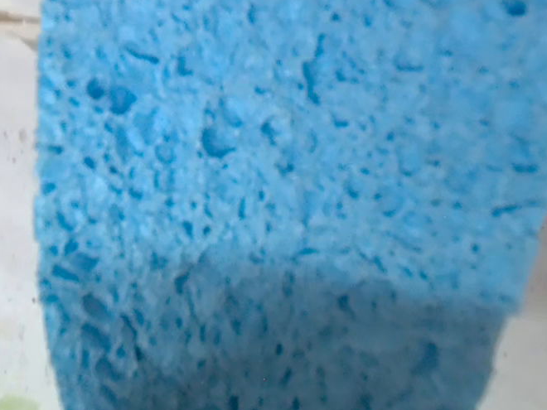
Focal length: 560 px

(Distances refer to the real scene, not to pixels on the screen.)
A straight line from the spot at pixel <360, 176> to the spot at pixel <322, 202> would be 0.2 inches long.
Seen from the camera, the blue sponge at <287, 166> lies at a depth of 3.0 inches.
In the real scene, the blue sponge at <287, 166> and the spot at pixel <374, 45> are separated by 0.7 inches, point to point.
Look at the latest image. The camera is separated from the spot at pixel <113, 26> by 2.9 inches.
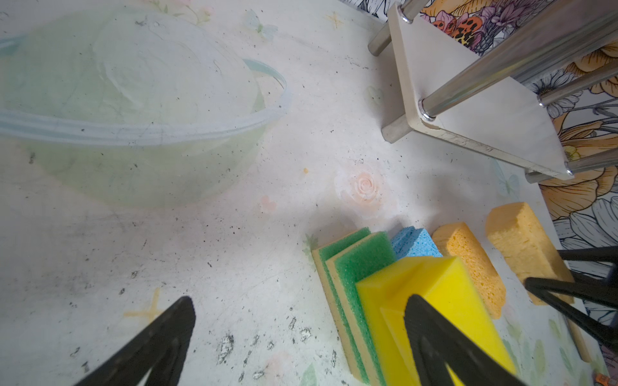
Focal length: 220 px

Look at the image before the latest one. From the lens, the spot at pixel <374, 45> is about 2.8 inches away.
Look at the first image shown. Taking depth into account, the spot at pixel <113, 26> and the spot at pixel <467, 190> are 2.0 inches apart.
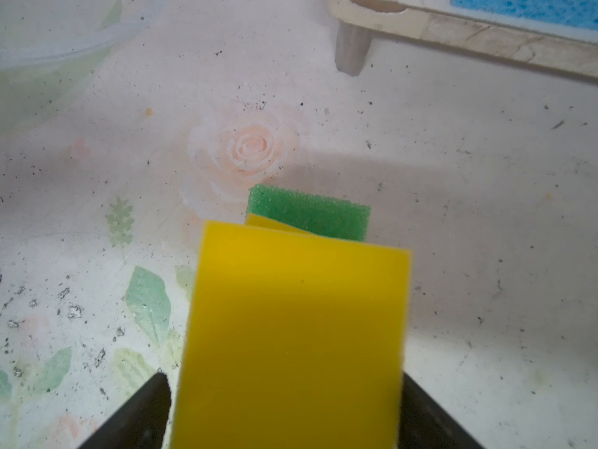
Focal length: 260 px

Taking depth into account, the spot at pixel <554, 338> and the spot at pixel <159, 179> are 11.5 inches apart.
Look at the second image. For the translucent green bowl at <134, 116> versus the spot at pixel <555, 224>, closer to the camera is the translucent green bowl at <134, 116>.
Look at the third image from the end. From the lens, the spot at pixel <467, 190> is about 2.9 inches away.
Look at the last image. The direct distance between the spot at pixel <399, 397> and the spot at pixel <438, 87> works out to 8.1 inches.
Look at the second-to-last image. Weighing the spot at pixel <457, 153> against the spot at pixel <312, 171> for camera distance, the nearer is the spot at pixel <312, 171>.
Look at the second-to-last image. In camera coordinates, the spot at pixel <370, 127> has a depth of 12.6 inches.
